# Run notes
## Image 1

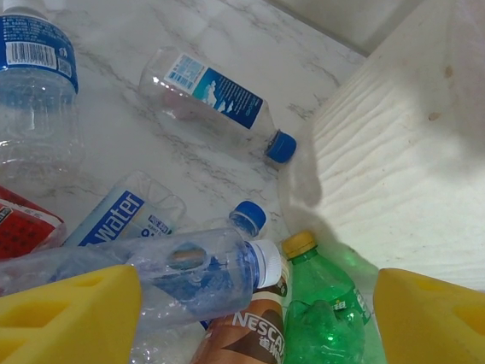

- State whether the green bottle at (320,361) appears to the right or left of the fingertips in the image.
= right
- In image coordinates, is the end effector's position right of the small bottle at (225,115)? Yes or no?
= yes
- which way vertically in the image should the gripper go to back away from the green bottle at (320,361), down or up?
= up
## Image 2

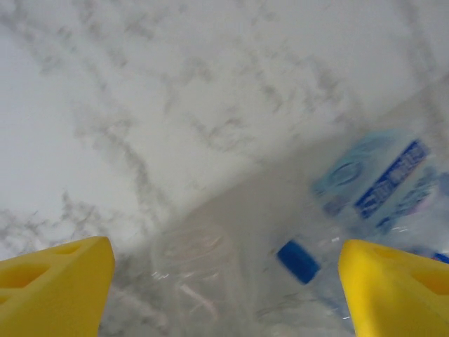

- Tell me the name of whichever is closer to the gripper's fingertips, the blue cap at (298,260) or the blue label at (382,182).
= blue cap
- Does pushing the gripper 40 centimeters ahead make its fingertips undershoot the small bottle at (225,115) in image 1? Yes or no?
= no
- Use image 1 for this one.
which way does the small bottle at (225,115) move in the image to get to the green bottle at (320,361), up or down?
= down
